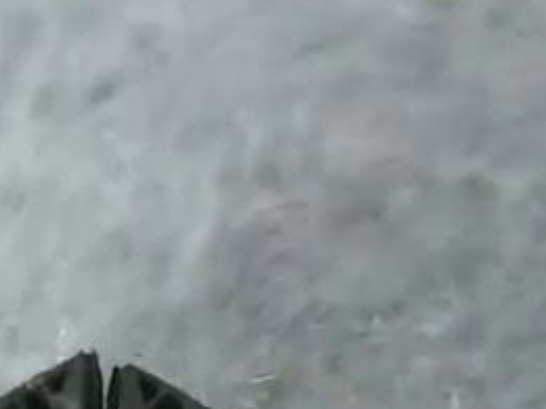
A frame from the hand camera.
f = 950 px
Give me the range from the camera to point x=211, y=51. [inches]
Roughly 6.6 in from the viewpoint.

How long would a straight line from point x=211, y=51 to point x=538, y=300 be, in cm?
Estimated: 7.0 cm.

